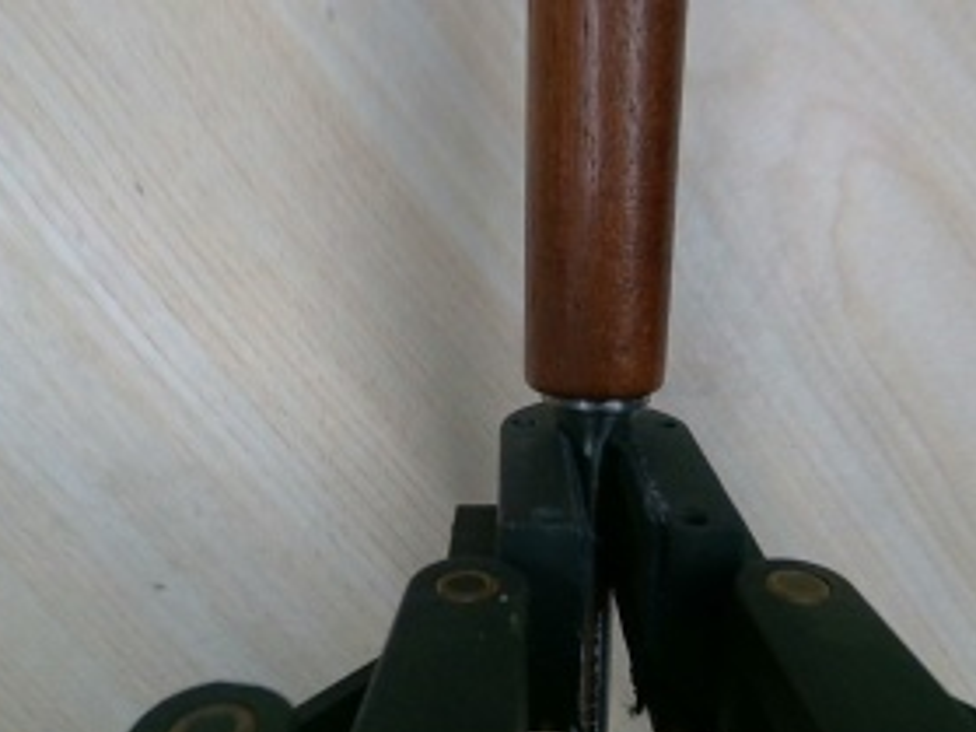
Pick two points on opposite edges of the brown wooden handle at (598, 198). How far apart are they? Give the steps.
True size ~ 1.6 cm
Edges: (530, 198), (673, 200)
Size in the image = sqrt((673 - 530)**2 + (200 - 198)**2) = 143 px
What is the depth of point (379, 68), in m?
0.130
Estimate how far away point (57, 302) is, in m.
0.126
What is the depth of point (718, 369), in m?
0.143
